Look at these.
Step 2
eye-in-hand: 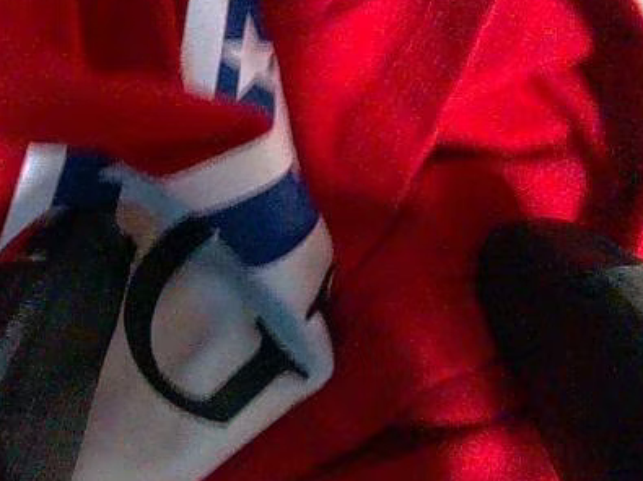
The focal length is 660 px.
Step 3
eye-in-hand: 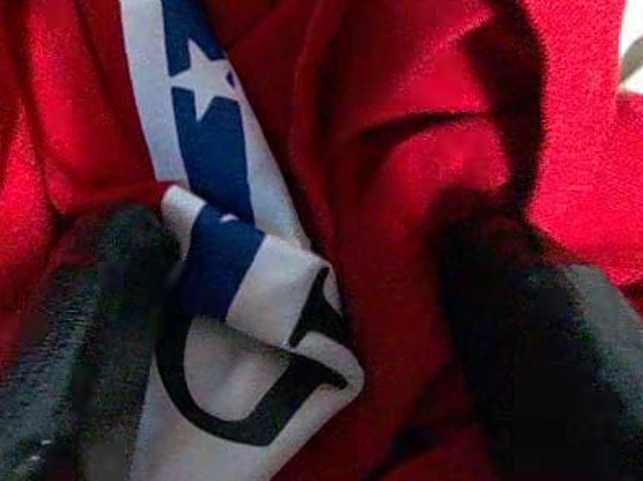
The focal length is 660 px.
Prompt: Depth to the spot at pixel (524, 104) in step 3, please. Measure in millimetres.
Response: Somewhere near 90 millimetres.

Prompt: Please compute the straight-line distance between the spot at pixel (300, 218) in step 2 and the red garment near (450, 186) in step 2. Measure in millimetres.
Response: About 26 millimetres.

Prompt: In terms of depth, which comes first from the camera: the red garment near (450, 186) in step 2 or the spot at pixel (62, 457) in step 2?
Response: The spot at pixel (62, 457) in step 2 is nearer the lens.

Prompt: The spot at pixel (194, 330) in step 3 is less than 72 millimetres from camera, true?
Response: no

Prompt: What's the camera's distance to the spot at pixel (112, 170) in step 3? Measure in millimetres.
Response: Somewhere near 98 millimetres.

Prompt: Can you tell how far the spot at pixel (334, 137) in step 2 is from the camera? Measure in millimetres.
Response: Close to 100 millimetres.

